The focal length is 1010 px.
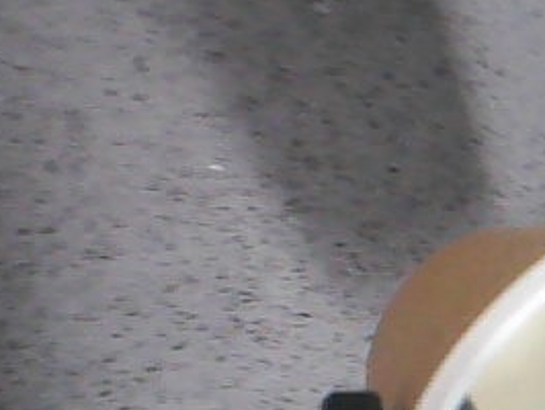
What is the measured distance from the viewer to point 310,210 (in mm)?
286

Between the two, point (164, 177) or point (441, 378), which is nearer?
point (441, 378)

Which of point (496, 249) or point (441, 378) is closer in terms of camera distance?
point (441, 378)

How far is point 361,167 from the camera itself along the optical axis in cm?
28.8

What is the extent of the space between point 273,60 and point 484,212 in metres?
0.075

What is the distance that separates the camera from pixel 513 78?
0.290 metres

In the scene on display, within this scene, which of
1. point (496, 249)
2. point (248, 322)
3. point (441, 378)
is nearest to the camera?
point (441, 378)

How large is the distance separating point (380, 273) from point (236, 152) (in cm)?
5.3

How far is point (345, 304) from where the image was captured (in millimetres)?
283

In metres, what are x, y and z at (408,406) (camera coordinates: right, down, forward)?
(0.013, 0.020, 0.098)

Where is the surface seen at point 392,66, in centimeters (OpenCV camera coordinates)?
(3.5, -4.0, 29.0)

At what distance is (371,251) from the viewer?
285mm

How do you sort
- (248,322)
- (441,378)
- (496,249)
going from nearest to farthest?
(441,378) → (496,249) → (248,322)

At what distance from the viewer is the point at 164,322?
0.282 meters

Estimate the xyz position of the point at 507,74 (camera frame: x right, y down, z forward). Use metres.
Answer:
(0.069, -0.038, 0.290)

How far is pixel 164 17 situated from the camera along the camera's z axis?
290 millimetres

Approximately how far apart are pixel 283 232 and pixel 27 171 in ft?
0.234

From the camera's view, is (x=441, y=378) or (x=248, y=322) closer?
(x=441, y=378)

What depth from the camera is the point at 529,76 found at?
29.0 cm

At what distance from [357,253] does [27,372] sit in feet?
0.308

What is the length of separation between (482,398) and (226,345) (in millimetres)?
99

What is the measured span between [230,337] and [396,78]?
0.088 metres

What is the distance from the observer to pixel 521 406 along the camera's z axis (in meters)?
0.198
